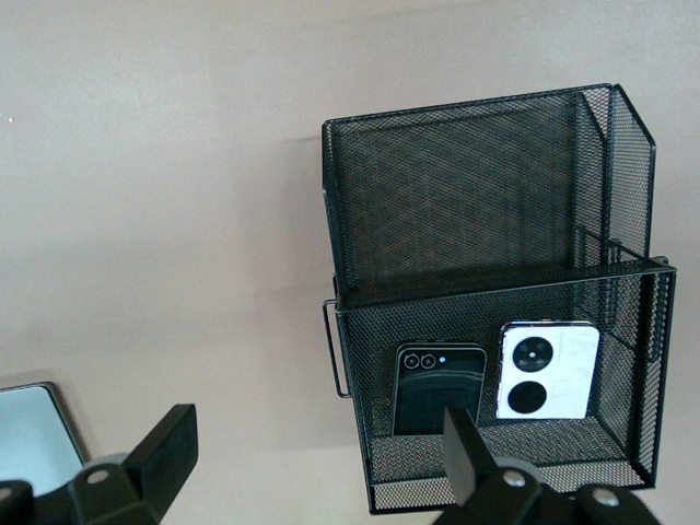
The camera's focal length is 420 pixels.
Q1. please estimate depth for the small black phone @ (438, 387)
(Unit: m) A rough figure will do.
A1. Seen from the camera, the small black phone @ (438, 387) lies at a depth of 0.34 m.

Q2. Moving forward 0.1 m along where it's aimed, does the hand stay short of the lilac phone @ (547, 371)? Yes or no?
A2. Yes.

Q3. Sideways distance, fingertips to the small black phone @ (438, 387) (m)? A rough figure will do.
A3. Relative to the jaws, the side-to-side position of the small black phone @ (438, 387) is 0.08 m to the right.

Q4. how much left or right till im lined up with the lilac phone @ (547, 371)
(Unit: m) A rough figure will do.
A4. I need to move sideways to line up with the lilac phone @ (547, 371), and the move is 0.17 m to the right.

